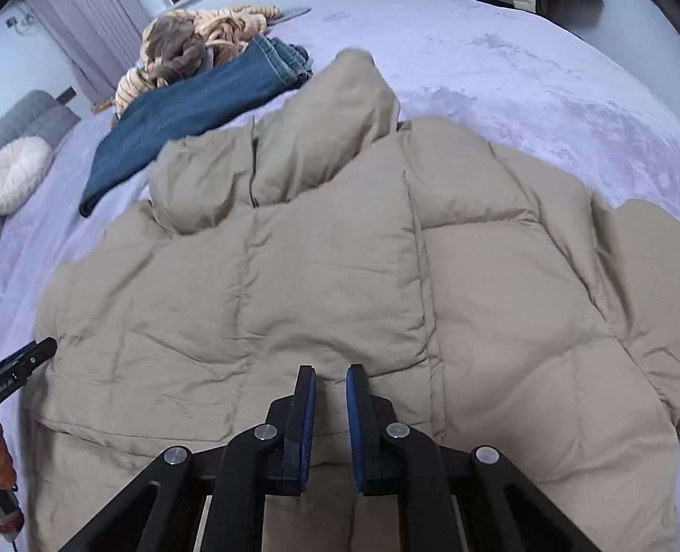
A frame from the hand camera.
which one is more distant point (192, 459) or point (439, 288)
point (439, 288)
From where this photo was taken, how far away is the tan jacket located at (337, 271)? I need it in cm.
14.0
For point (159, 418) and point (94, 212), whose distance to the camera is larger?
point (94, 212)
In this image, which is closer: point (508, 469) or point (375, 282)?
point (508, 469)
